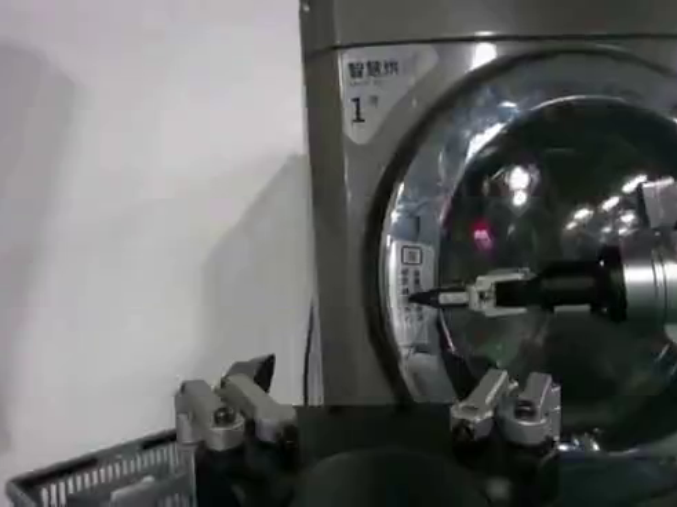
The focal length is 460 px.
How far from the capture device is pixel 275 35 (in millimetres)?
1422

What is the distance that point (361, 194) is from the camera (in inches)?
22.96

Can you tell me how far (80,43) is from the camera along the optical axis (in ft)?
4.569

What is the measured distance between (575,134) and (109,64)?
1345 mm

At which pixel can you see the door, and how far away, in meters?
[563, 179], 0.630 meters

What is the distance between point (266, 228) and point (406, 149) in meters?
0.838

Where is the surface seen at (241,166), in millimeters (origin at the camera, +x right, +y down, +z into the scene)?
(-289, -262, 1373)

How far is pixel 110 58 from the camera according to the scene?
1.392m

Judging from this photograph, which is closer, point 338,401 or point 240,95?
point 338,401

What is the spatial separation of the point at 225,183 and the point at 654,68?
3.533 ft

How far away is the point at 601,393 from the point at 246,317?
3.132ft

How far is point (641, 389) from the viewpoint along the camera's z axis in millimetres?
608

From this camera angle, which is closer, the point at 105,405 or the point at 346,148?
the point at 346,148

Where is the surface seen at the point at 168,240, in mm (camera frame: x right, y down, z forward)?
(-498, -38, 1343)

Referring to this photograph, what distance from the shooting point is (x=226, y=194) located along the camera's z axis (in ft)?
4.471

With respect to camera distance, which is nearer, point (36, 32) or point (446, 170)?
point (446, 170)

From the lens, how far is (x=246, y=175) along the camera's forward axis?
1371mm

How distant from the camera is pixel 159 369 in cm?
130.7
